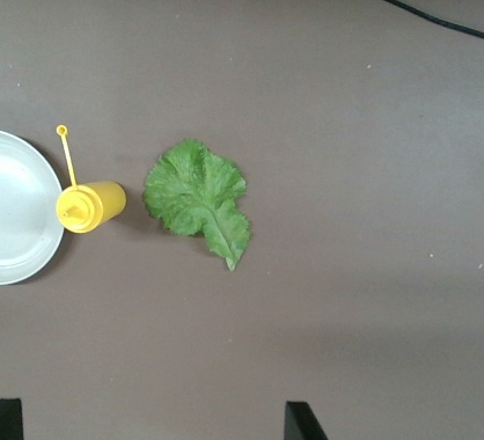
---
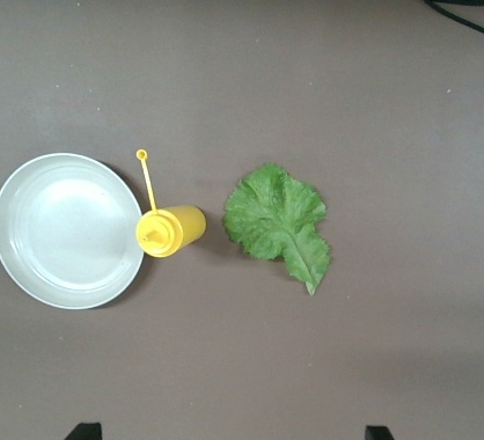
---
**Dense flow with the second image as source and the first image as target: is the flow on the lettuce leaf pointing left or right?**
left

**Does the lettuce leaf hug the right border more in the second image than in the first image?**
yes

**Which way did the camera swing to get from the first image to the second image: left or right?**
left

